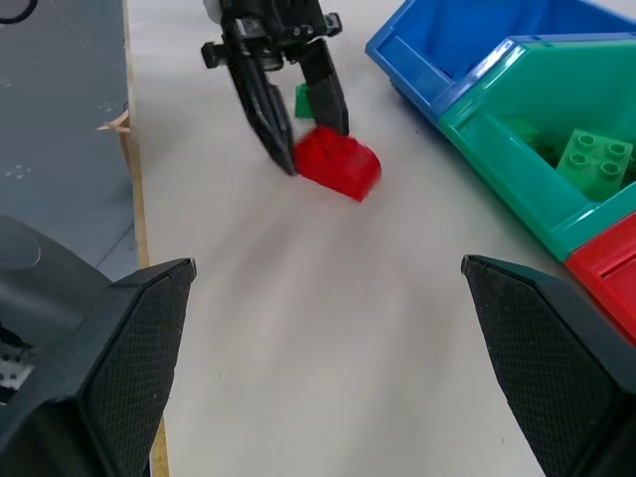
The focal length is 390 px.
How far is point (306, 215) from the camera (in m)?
0.234
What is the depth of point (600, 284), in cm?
18.2
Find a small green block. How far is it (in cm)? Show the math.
Pixel: (303, 99)
Opposite edges: (299, 86), (304, 117)
Span in the image = √((304 - 299)² + (117 - 86)²) = 31 px
True span ≈ 2.2 cm
Distance = focal length × true span / span in the image = 390 × 2.2 / 31 = 27.7 cm
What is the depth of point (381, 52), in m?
0.310
